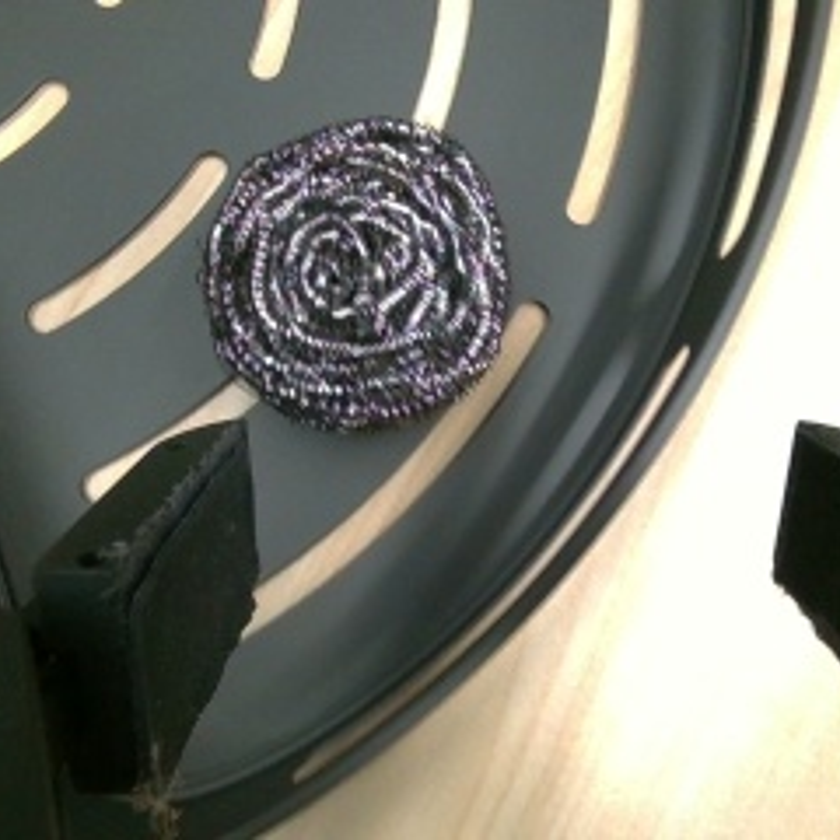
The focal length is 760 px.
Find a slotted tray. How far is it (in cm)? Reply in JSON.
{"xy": [36, 404], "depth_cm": 16.9}
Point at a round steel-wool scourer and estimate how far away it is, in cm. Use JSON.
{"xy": [355, 267], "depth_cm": 13.1}
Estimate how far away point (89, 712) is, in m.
0.067
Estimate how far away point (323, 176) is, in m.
0.134
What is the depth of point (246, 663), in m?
0.165
